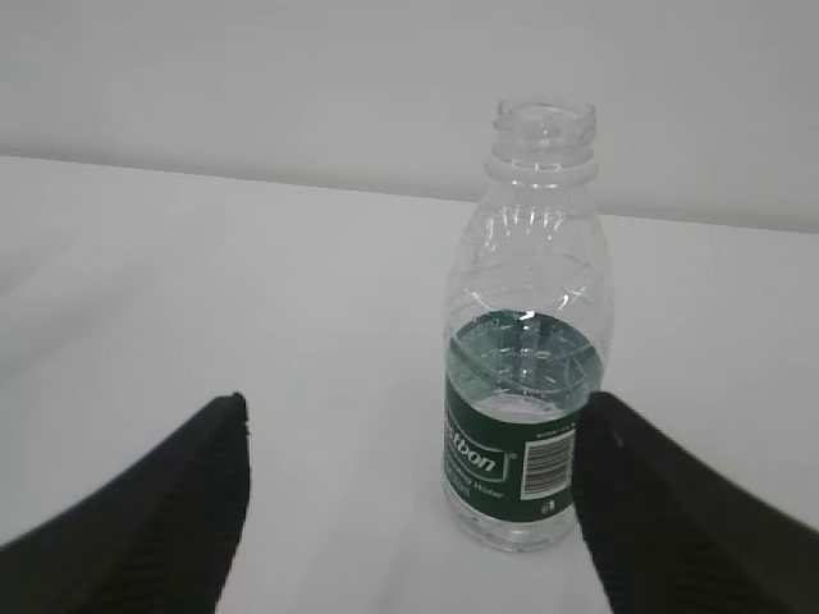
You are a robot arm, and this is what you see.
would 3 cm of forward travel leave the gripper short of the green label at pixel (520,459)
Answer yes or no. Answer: Yes.
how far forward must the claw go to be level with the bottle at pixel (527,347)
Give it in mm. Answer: 75 mm.
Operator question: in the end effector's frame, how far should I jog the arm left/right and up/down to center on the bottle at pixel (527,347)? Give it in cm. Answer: 4 cm to the right, then 3 cm down.
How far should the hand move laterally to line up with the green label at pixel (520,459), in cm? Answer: 4 cm to the right.
